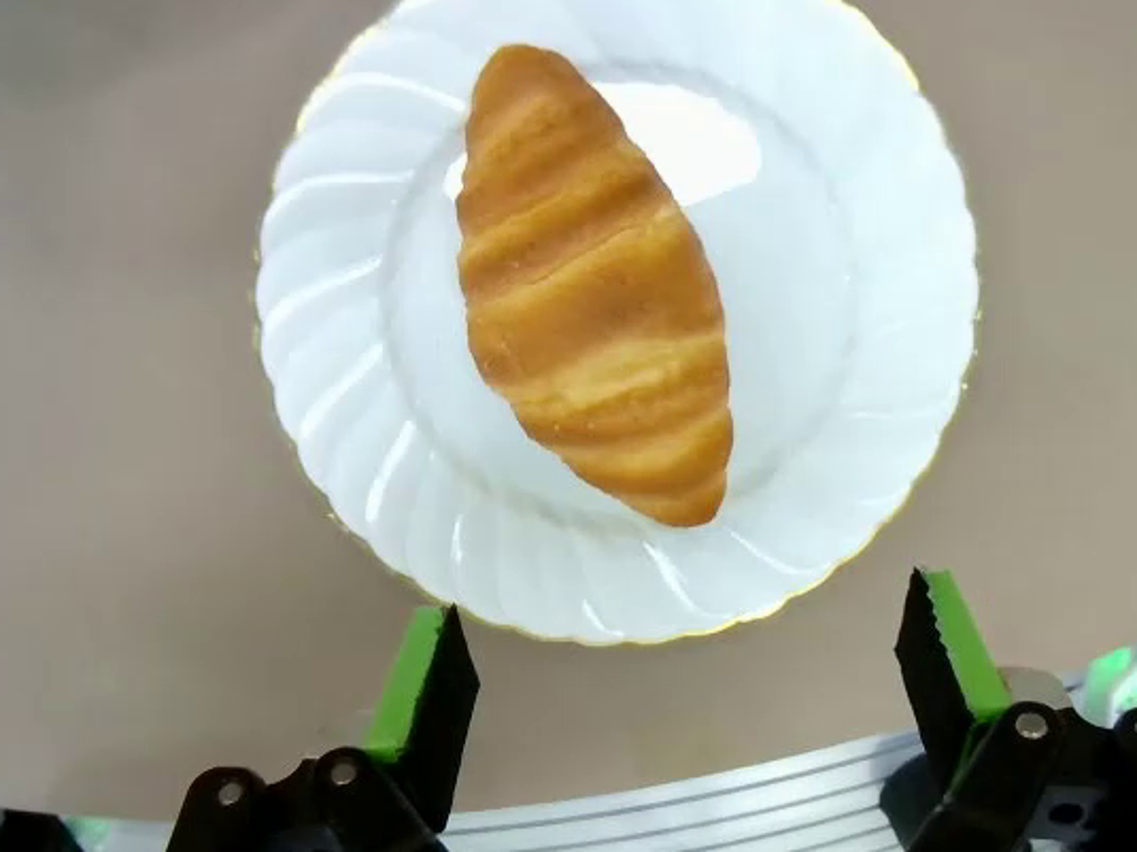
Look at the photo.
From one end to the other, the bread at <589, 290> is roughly 0.127 m.
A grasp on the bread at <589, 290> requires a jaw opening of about 0.065 m.
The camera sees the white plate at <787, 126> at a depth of 0.214 m.
